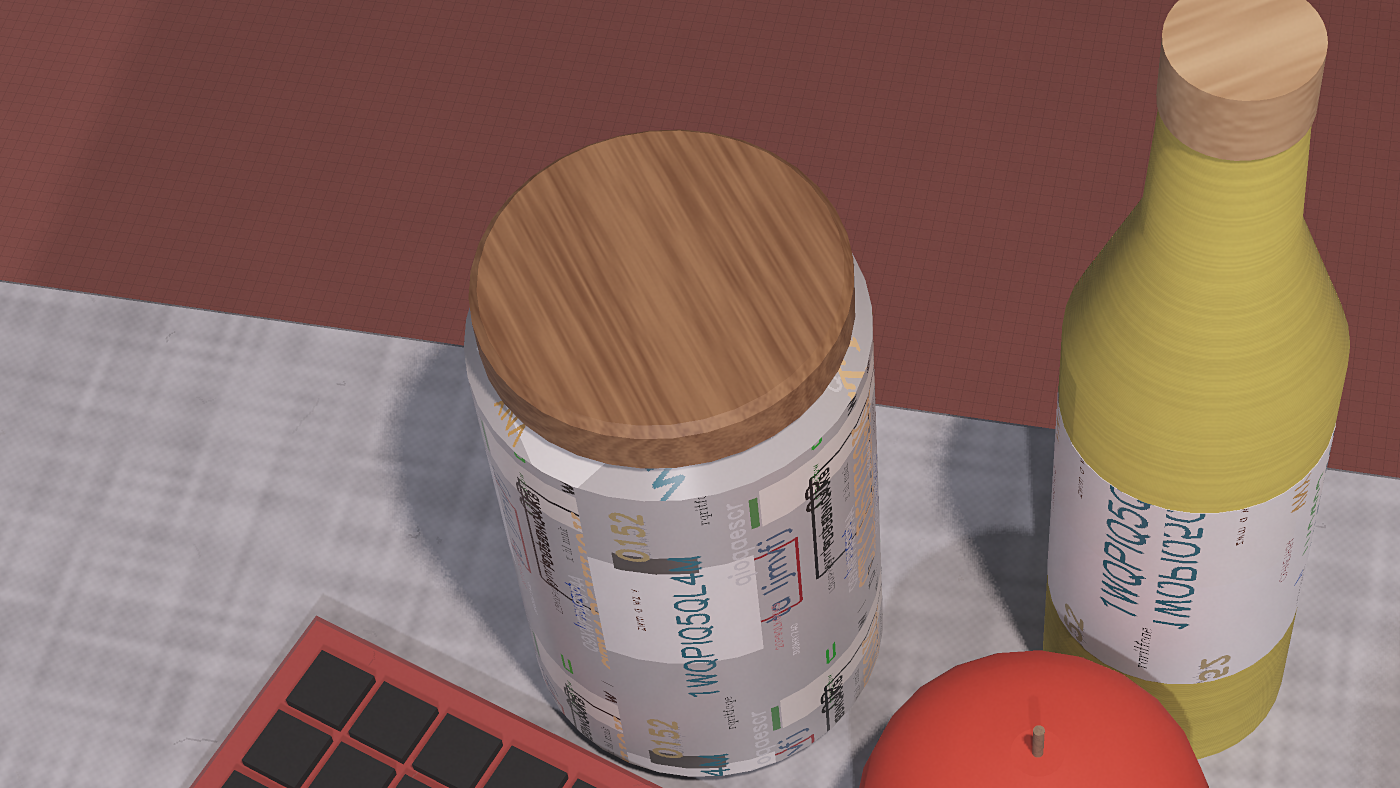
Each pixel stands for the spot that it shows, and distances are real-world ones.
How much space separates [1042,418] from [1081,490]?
114.6cm

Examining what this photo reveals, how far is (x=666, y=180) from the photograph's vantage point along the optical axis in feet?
1.97

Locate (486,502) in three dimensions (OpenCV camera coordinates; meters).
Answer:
(-0.057, 0.029, 0.738)

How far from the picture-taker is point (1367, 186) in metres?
1.83

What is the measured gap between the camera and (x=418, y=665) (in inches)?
27.99

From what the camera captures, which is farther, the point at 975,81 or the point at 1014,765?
the point at 975,81

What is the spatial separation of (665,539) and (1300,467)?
5.32 inches

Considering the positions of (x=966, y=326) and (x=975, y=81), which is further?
(x=975, y=81)

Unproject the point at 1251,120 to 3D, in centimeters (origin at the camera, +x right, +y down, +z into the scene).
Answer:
(10.0, -5.0, 50.4)

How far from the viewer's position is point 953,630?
27.78 inches

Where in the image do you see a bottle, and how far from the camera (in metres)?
[1202, 384], 0.557 metres

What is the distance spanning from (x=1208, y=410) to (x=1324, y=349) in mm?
28

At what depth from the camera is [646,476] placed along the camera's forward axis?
0.58 m

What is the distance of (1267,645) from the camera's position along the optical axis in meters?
0.65

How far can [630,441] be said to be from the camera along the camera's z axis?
0.57 metres

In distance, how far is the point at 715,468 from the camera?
57.6cm

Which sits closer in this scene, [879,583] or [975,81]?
[879,583]

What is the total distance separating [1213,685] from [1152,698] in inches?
1.13
